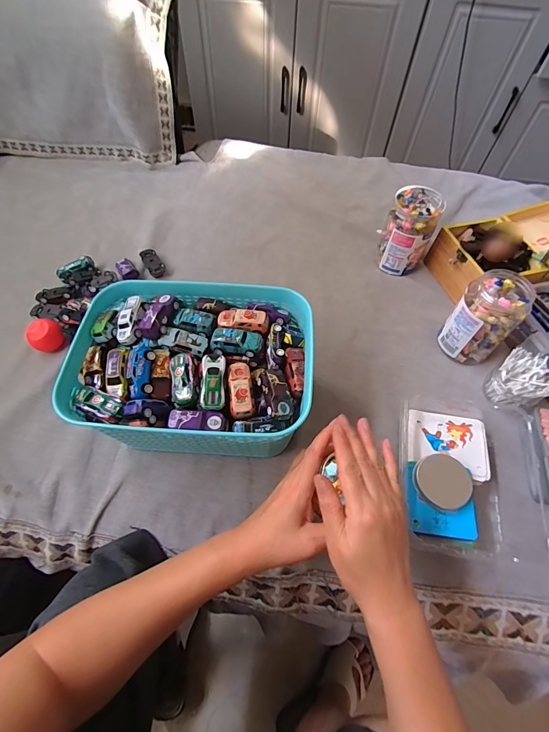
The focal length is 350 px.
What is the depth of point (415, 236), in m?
0.583
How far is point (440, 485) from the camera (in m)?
0.402
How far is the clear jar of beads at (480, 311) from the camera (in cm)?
51.6
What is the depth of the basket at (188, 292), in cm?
46.3
